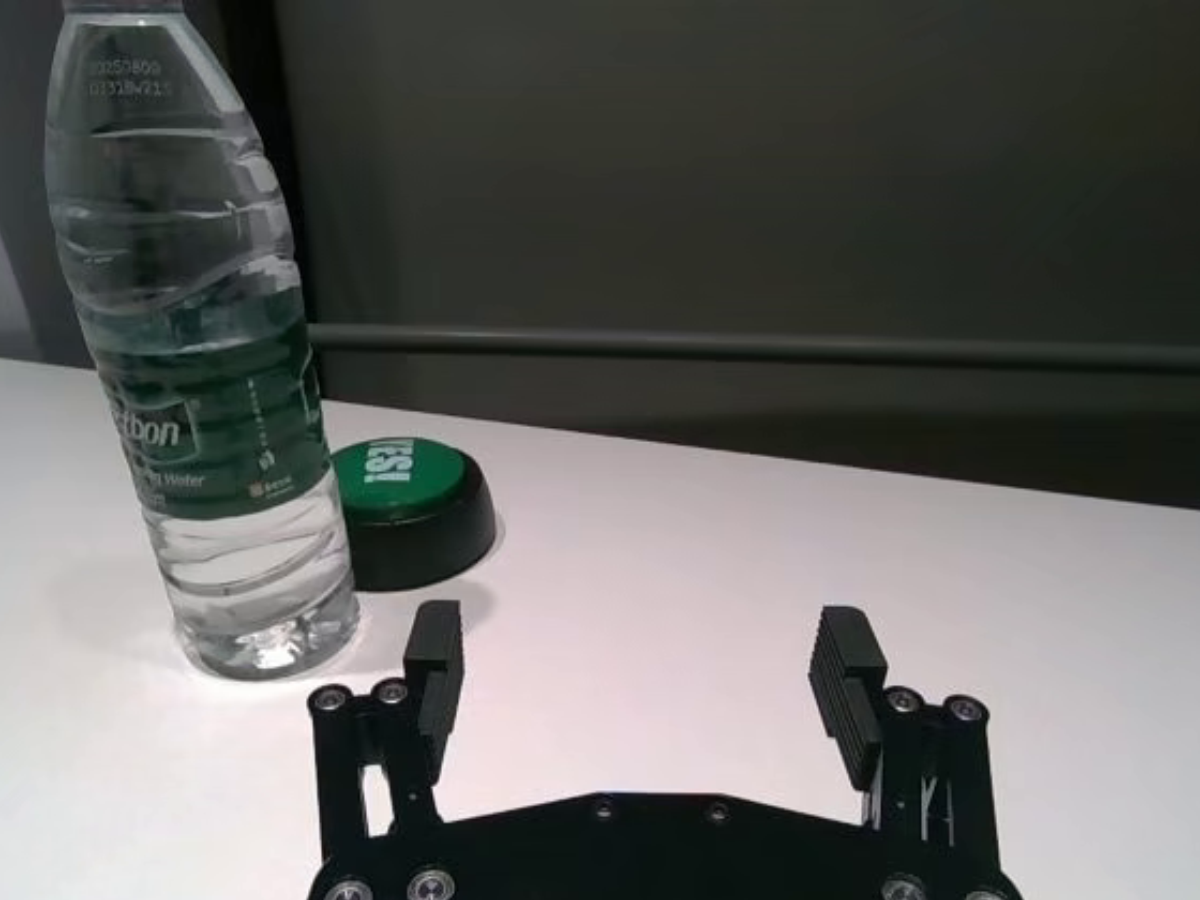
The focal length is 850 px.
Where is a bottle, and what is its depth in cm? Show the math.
Pixel: (166, 202)
Opposite edges: (95, 357), (301, 306)
Size in the image = sqrt((301 - 95)**2 + (357 - 306)**2) = 212 px
True size ~ 5.8 cm
Depth = focal length * true size / size in the image = 850 * 5.8 / 212 = 23.3 cm
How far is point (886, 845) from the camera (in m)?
0.106
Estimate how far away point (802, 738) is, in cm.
27.1
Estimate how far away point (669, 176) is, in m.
0.821
